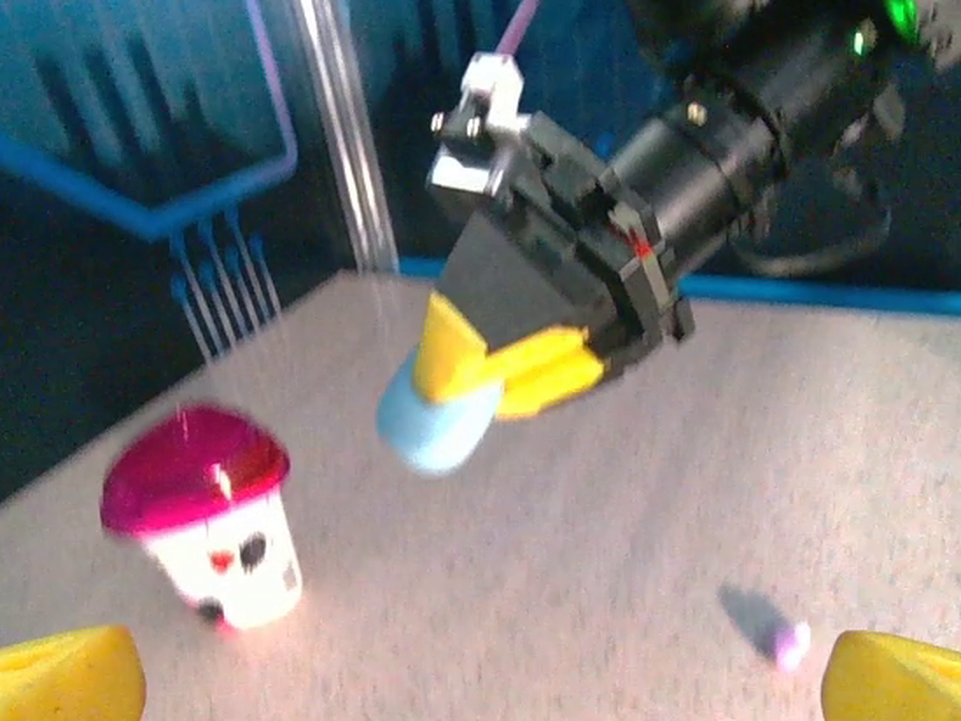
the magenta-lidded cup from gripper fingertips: 29 cm
